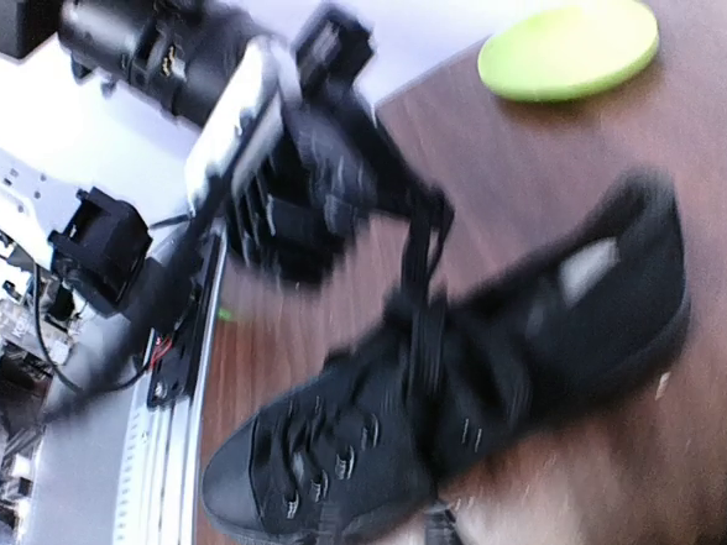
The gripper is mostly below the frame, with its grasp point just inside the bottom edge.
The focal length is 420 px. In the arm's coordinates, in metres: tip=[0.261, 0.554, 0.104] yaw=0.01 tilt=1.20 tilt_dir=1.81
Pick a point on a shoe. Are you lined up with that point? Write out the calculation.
Shoe: pixel (445, 383)
Spot straight below the gripper: (490, 542)
Offset right in the image ~ 0.011 m (measured parallel to the ground, though from here the point appears left of the landing spot)
Offset up in the image ~ 0.045 m
Image right, in the arm's axes = (cos(yaw), sin(yaw)) = (cos(0.01), sin(0.01)) = (1.000, 0.010)
Image up, in the arm's axes = (-sin(yaw), cos(yaw)) = (-0.010, 1.000)
Move = offset right * image right + offset up * image up = 0.011 * (1.000, 0.010) + 0.045 * (-0.010, 1.000) = (0.011, 0.045) m
New position = tip + move = (0.261, 0.554) + (0.011, 0.045) = (0.272, 0.599) m
Length of the move = sqrt(0.011**2 + 0.045**2) = 0.046 m
Lined up (within 0.02 m)? 0.046 >= 0.02, so no
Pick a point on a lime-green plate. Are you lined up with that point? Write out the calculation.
Lime-green plate: pixel (574, 50)
Spot straight below the gripper: (490, 542)
Offset right in the image ~ 0.151 m
Offset up in the image ~ 0.302 m
Image right, in the arm's axes = (cos(yaw), sin(yaw)) = (cos(0.01), sin(0.01)) = (1.000, 0.010)
Image up, in the arm's axes = (-sin(yaw), cos(yaw)) = (-0.010, 1.000)
Move = offset right * image right + offset up * image up = 0.151 * (1.000, 0.010) + 0.302 * (-0.010, 1.000) = (0.148, 0.304) m
New position = tip + move = (0.261, 0.554) + (0.148, 0.304) = (0.409, 0.858) m
Length of the move = sqrt(0.148**2 + 0.304**2) = 0.338 m
Lined up (within 0.02 m)? 0.338 >= 0.02, so no
